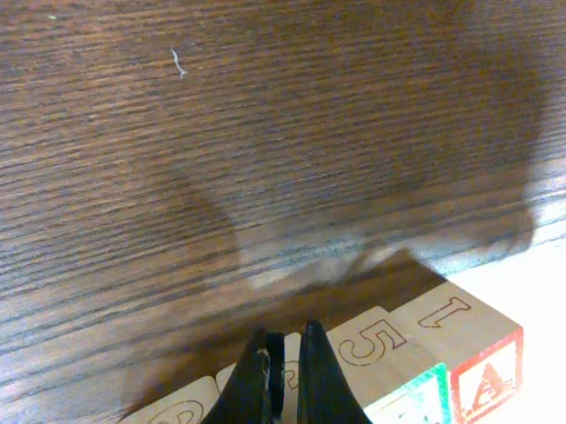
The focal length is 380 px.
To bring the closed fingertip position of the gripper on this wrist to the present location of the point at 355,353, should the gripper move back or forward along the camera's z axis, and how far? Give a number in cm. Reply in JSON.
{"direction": "forward", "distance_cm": 2.3}

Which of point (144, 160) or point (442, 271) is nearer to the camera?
point (144, 160)

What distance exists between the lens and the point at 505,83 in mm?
125

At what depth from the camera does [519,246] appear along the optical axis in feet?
0.501

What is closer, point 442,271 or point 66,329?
point 66,329

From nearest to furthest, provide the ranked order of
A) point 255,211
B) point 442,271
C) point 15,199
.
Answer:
point 15,199 → point 255,211 → point 442,271

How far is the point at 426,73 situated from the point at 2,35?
0.344 ft

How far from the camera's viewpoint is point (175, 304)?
10.5cm

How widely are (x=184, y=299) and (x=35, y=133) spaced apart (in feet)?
0.179

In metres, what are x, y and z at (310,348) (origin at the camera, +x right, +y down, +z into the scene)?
(0.006, 0.029, 0.081)

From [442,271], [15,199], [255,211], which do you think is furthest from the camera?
[442,271]

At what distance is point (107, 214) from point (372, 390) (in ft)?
0.276

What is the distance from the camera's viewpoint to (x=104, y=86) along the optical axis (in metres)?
0.083

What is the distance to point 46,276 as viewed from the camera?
3.56 inches

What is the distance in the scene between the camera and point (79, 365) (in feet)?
0.329

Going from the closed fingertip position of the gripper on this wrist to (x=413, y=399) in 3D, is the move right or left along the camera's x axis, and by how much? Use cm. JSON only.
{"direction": "right", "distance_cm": 4.0}

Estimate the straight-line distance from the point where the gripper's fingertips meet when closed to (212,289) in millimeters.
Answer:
25

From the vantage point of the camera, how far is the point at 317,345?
8.2cm

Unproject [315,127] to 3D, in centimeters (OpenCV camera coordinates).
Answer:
(0.9, -2.3, 10.4)

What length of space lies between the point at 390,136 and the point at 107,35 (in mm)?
79

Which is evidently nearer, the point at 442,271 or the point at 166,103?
the point at 166,103

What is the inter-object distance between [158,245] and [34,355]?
0.041m

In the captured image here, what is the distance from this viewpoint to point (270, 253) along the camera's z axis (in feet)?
0.366

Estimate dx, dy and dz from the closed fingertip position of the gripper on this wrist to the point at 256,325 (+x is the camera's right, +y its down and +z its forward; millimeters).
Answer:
(-6, 1, 22)

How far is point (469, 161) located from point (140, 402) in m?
0.128

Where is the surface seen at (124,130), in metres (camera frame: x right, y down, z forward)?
(-0.036, -0.019, 0.087)

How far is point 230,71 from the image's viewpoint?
0.092m
